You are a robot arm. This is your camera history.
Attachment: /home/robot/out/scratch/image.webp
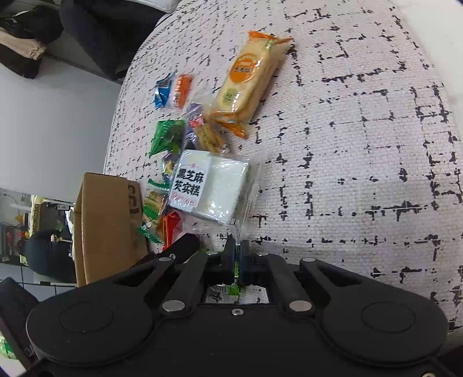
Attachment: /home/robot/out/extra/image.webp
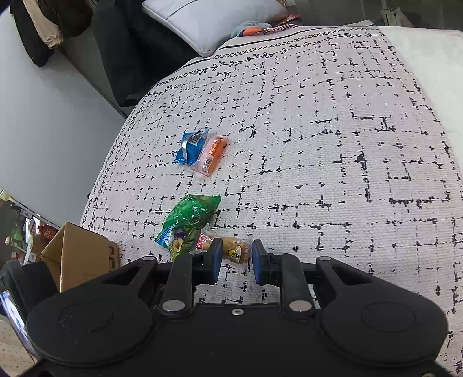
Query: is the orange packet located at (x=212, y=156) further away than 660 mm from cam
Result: no
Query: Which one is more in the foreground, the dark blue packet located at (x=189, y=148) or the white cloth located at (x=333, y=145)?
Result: the white cloth
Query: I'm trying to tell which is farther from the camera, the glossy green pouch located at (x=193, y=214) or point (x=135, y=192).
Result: point (x=135, y=192)
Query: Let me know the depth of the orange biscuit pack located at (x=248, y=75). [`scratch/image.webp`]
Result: about 161 mm
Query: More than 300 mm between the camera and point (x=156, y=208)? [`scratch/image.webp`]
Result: no
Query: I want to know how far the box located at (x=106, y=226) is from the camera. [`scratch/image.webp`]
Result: about 251 mm
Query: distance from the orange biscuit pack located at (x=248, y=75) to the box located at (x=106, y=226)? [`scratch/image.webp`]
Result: about 251 mm
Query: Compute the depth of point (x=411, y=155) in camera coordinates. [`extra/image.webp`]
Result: about 158 mm
